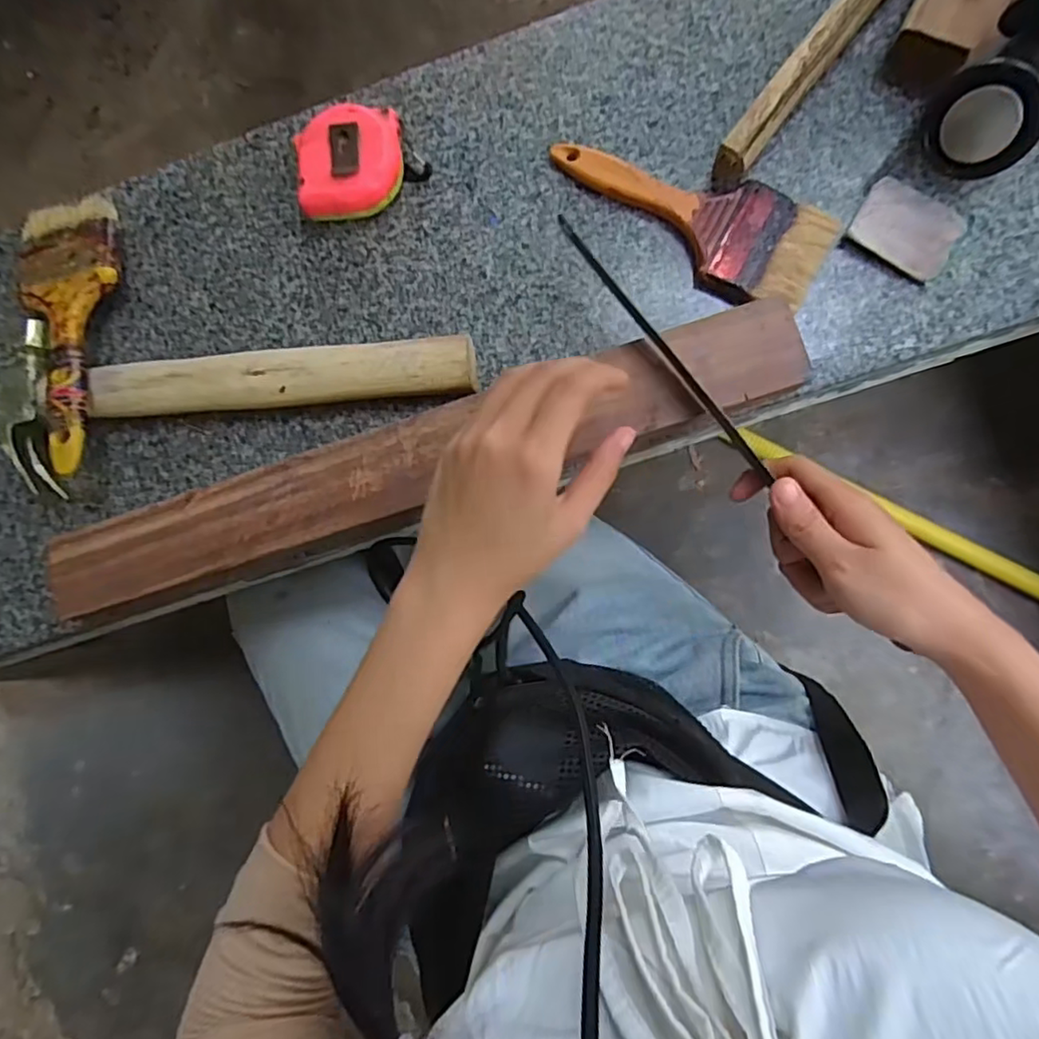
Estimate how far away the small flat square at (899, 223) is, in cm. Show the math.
Edges: (862, 203), (949, 256)
True size ≈ 6.3 cm
Size in pixels = sqrt((949 - 862)^2 + (256 - 203)^2) = 102 px
Focal length ≈ 620 px
Depth = focal length * true size / size in pixels = 620 * 6.3 / 102 = 38.3 cm
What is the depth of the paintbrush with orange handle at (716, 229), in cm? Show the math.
Edges: (548, 152), (815, 275)
True size ≈ 18.9 cm
Size in pixels = sqrt((815 - 548)^2 + (275 - 152)^2) = 294 px
Depth = focal length * true size / size in pixels = 620 * 18.9 / 294 = 39.9 cm
